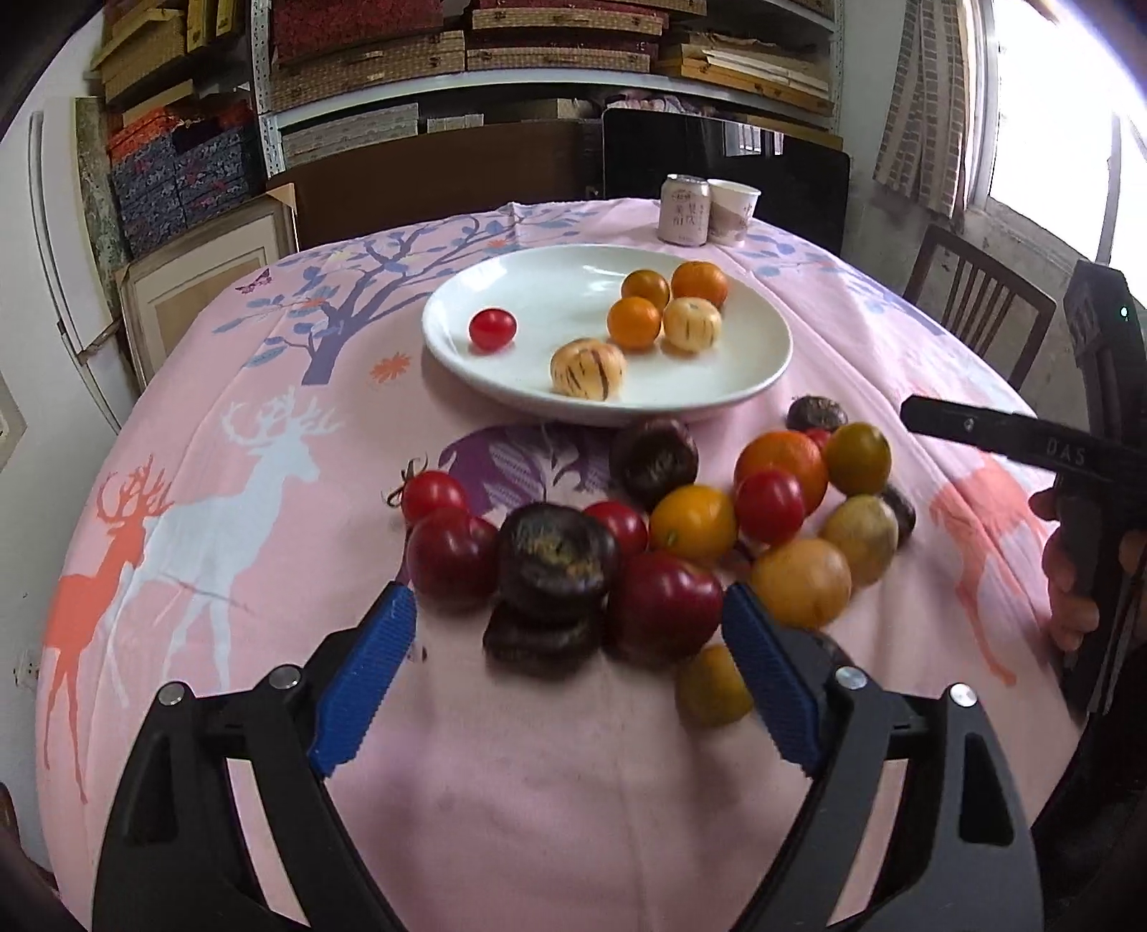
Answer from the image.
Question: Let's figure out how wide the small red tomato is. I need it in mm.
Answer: 31

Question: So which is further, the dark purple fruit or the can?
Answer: can

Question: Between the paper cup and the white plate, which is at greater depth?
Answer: paper cup

